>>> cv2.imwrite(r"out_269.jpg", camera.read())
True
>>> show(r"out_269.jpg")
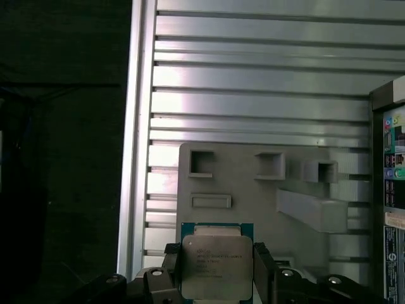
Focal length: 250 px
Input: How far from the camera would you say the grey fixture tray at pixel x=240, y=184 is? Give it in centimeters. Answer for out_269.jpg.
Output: 35.9 cm.
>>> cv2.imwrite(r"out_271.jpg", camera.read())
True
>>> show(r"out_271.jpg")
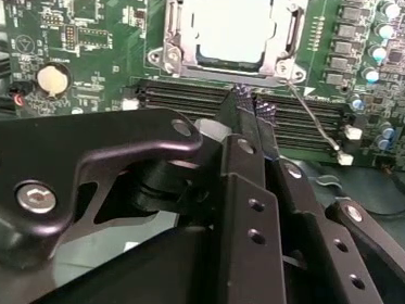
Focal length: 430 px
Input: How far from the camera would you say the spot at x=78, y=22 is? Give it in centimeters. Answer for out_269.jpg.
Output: 125.1 cm.
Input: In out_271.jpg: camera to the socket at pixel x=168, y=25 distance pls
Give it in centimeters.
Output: 26.3 cm.
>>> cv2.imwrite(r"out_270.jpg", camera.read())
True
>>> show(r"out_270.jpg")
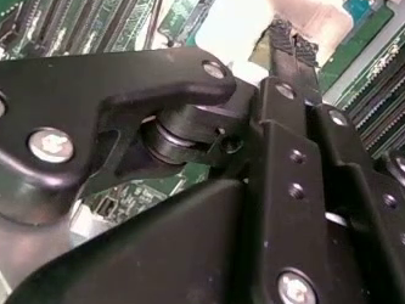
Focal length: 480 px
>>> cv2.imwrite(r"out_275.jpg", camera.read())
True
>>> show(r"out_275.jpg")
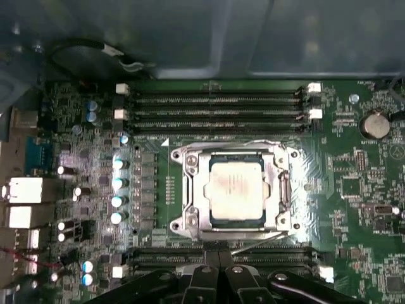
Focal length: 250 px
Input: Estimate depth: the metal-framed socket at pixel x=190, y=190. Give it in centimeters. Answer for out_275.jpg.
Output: 19.3 cm.
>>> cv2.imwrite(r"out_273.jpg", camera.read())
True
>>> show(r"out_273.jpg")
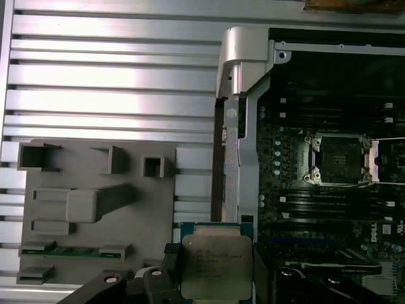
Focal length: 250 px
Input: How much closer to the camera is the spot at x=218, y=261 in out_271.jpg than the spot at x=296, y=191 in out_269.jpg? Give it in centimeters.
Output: 28.5 cm.
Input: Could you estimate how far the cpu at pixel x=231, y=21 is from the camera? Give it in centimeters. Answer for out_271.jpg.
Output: 25.6 cm.
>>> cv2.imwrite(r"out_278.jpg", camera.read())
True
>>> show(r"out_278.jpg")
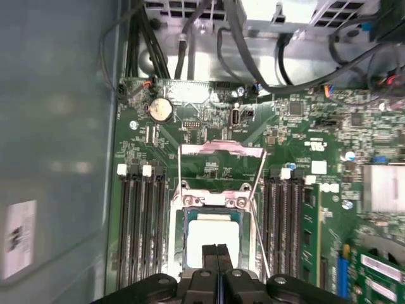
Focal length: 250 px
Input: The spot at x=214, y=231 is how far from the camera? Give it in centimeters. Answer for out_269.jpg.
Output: 15.9 cm.
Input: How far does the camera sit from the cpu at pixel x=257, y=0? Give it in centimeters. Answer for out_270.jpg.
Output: 15.2 cm.
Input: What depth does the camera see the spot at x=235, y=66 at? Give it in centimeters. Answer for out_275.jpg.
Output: 18.9 cm.
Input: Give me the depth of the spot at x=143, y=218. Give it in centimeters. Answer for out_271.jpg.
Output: 10.9 cm.
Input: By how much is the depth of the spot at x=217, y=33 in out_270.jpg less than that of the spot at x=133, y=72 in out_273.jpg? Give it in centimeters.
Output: 22.3 cm.
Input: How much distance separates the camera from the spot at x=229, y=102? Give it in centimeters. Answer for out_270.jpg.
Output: 11.4 cm.
